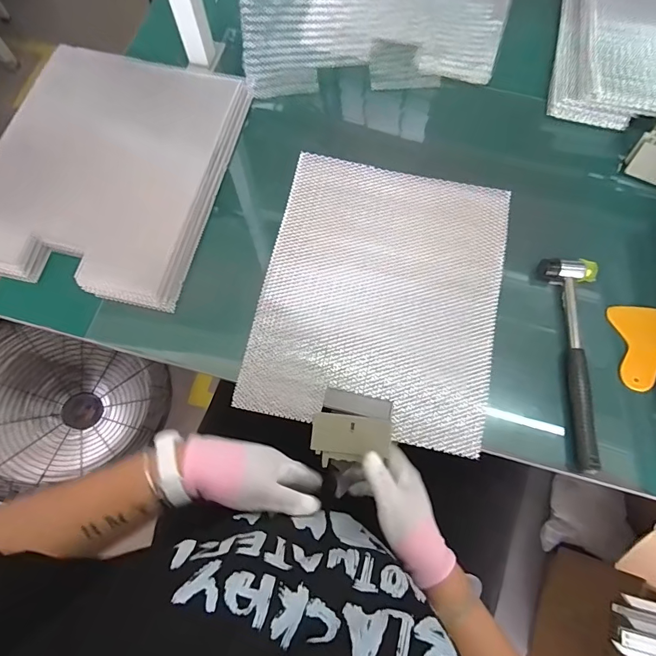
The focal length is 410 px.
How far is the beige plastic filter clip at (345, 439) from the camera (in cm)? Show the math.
Opposite edges: (310, 439), (390, 439)
Physical span ≈ 8.8 cm
Span in the image = 390 - 310 = 80 px
Depth = focal length × physical span / span in the image = 410 × 8.8 / 80 = 45.1 cm
